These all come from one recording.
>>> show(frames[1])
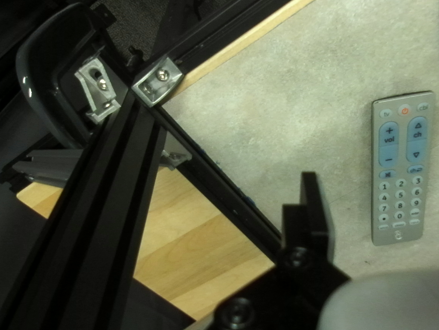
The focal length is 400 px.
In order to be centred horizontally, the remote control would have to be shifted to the left.
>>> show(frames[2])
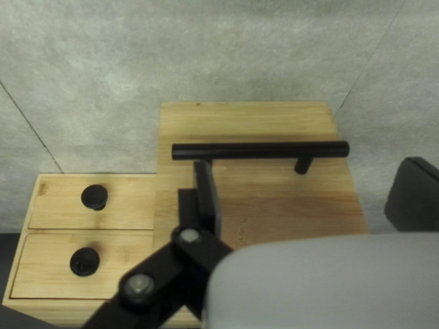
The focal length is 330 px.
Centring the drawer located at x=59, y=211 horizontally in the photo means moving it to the right.
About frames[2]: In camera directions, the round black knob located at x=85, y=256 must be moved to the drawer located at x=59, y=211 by 4.7 centimetres left, 4.0 centimetres up and 5.1 centimetres forward.
